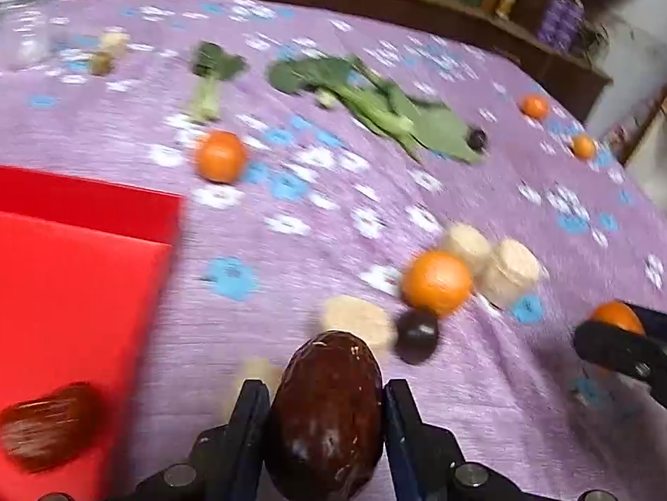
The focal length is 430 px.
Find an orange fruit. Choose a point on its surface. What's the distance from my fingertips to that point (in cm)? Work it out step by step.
Where the fingertips would meet: at (325, 391), depth ≈ 13.1 cm
Orange fruit: at (438, 282), depth ≈ 20.7 cm
Forward = object depth − fingertip depth = 20.7 − 13.1 = 7.6 cm
Right of the fingertips ≈ 5.5 cm
Down from the fingertips ≈ -3.3 cm
Distance = √(forward² + right² + down²) = √(7.6² + 5.5² + (-3.3)²) = 9.9 cm
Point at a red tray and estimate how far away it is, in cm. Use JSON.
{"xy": [3, 285], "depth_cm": 16.9}
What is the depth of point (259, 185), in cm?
26.5
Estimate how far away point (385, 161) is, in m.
0.32
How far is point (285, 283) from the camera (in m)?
0.22
